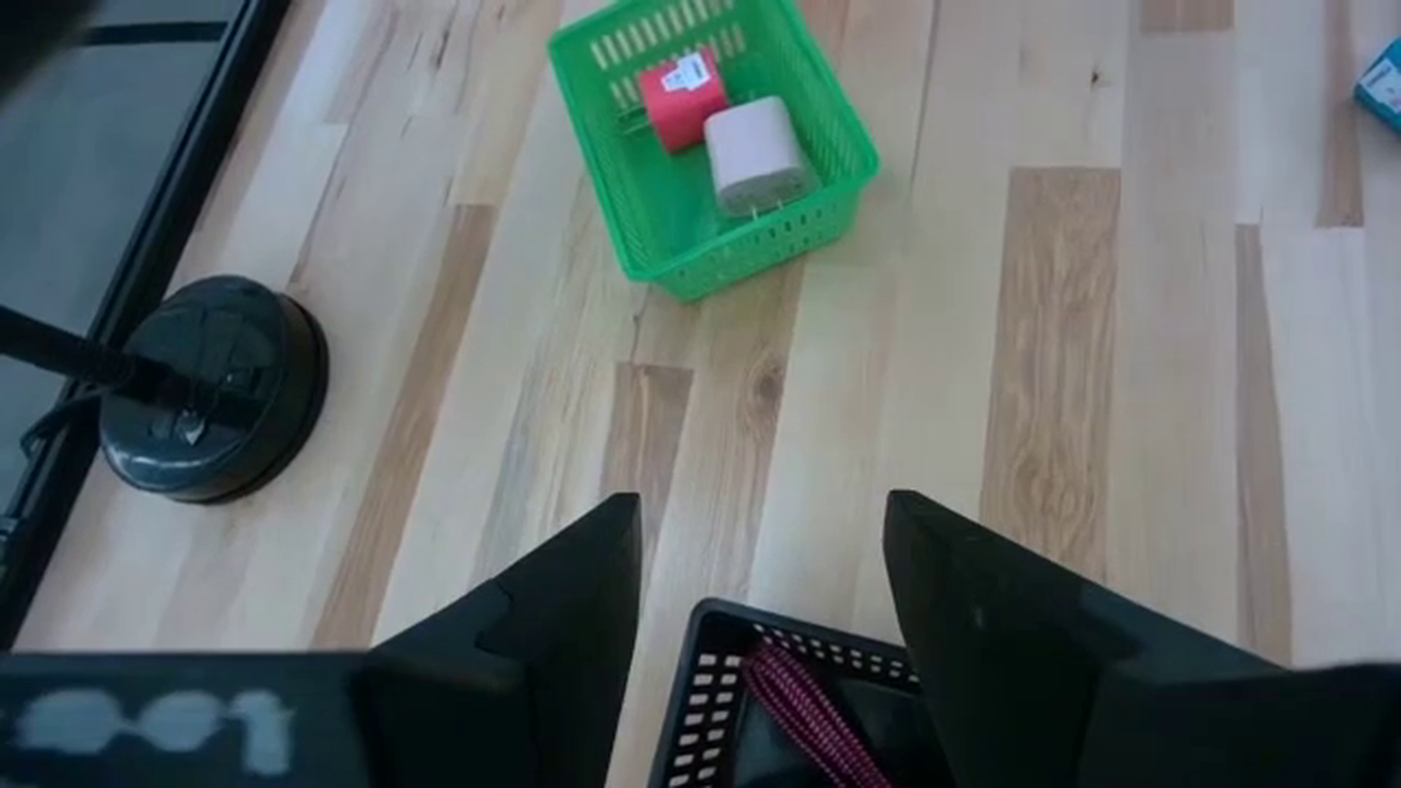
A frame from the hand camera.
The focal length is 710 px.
> Determine whether the red-pink block is narrower than 16 millimetres. (yes/no)
No.
> Along the viewing direction, how far away is the pale pink cube, in millimetres? Digits only.
331
> How far away from the viewer does the green bin sit, in millimetres? Digits only.
365
